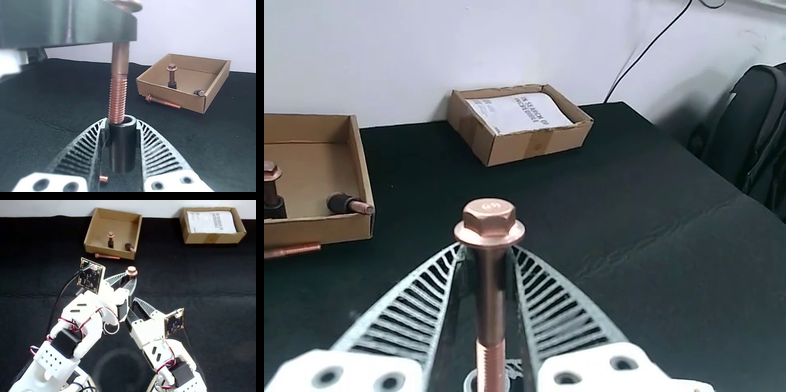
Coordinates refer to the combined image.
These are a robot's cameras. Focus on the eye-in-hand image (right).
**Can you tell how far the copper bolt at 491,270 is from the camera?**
approximately 12.3 cm

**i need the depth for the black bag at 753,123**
approximately 94.3 cm

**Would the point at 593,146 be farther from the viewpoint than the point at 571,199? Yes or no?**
yes

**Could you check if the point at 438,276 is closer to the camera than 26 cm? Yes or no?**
yes

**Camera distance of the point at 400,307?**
approximately 9.4 cm

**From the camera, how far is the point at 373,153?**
approximately 57.8 cm

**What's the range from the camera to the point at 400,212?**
approximately 47.7 cm

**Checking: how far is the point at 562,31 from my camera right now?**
approximately 68.4 cm

